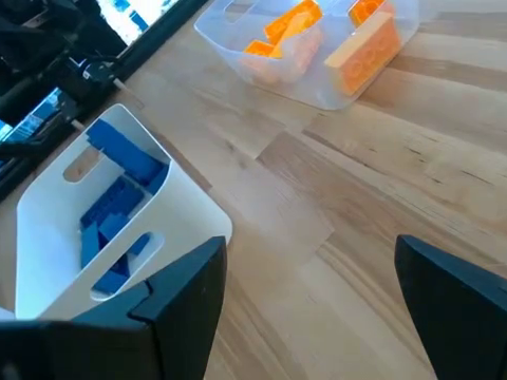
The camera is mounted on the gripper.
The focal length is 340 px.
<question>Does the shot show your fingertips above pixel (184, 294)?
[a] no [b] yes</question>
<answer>[b]</answer>
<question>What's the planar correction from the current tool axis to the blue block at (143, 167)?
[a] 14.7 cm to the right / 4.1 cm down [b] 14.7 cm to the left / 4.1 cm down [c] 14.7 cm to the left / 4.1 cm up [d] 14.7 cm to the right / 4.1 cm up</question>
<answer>[b]</answer>
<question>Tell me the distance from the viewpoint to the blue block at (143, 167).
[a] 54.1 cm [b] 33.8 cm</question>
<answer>[b]</answer>
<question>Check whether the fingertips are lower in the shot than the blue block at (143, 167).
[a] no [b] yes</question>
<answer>[b]</answer>
